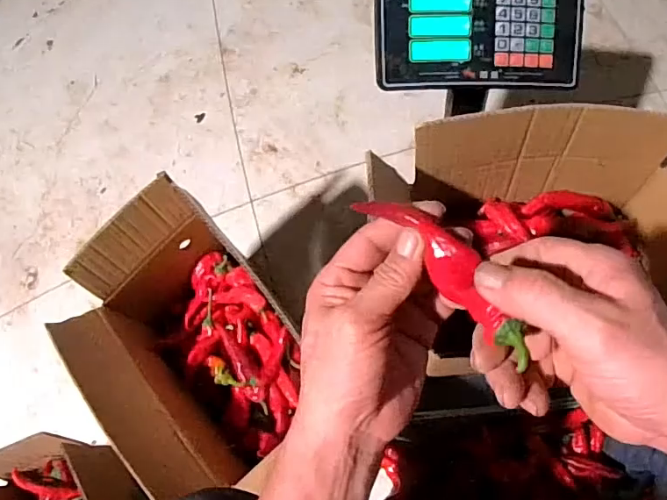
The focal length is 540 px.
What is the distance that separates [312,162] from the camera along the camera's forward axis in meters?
0.894

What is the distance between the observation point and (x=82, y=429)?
31.66 inches

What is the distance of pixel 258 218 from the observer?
88.2cm

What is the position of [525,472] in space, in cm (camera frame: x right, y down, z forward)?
(23.8, 28.3, 61.0)

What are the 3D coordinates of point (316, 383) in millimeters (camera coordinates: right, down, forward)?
(-10, 70, 283)

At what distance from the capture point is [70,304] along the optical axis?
90.3 centimetres

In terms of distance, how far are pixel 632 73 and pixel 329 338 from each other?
2.960 feet

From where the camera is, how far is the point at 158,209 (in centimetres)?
61.8

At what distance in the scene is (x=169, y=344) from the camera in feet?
2.338

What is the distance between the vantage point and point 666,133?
0.465m

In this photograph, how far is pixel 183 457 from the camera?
54.6 cm

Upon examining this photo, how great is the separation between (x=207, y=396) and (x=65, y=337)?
0.674 feet

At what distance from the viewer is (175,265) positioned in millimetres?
755

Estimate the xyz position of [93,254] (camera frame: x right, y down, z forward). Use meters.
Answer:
(-0.283, -0.004, 0.587)
